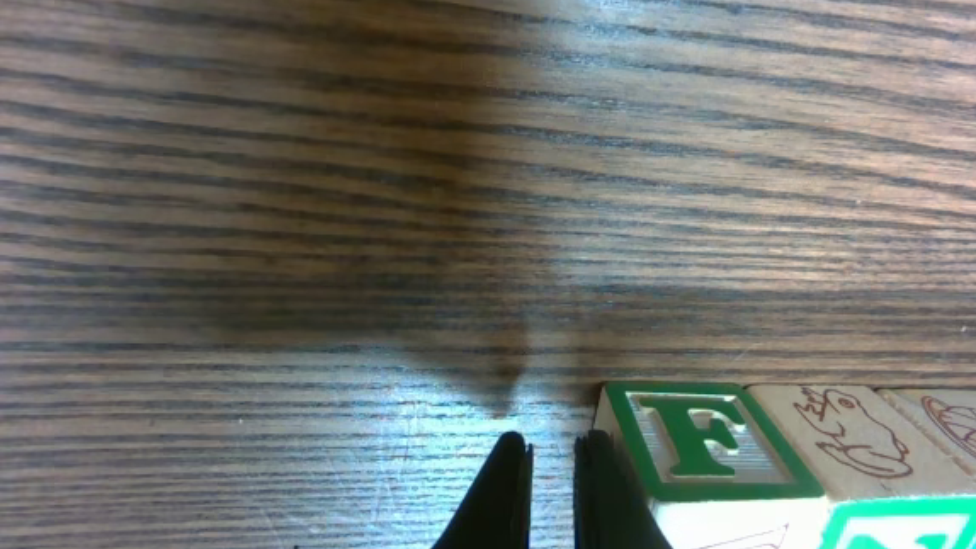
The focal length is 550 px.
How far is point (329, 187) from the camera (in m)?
0.084
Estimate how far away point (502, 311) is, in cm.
9.6
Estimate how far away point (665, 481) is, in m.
0.085
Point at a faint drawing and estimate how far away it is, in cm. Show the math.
Position in the image: (868, 446)
Endpoints: (802, 389), (895, 476)
Size in pixels = √((895 − 802)² + (476 − 389)²) = 127 px
True size ≈ 2.3 cm
Distance from the camera = focal length × true size / size in pixels = 550 × 2.3 / 127 = 10.0 cm
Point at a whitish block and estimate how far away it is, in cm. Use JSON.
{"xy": [735, 493], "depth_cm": 8.4}
